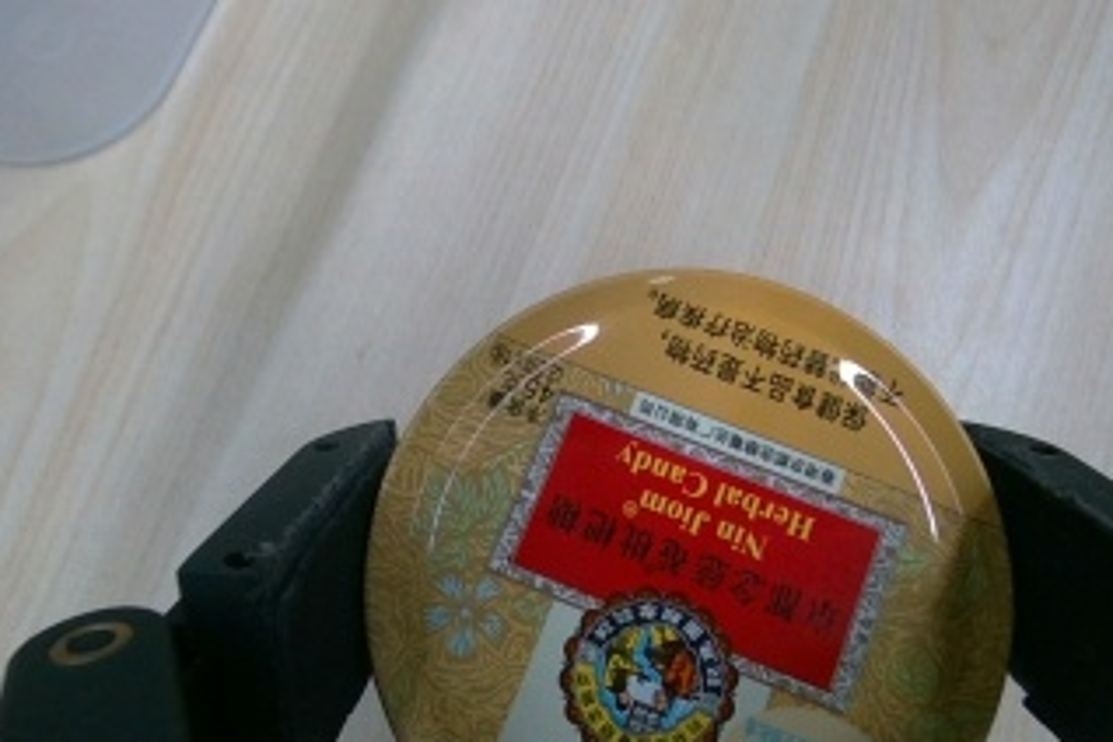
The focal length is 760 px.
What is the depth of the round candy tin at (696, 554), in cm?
8.0
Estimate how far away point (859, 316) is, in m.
0.148
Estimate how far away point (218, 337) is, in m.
0.145
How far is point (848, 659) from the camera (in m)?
0.076
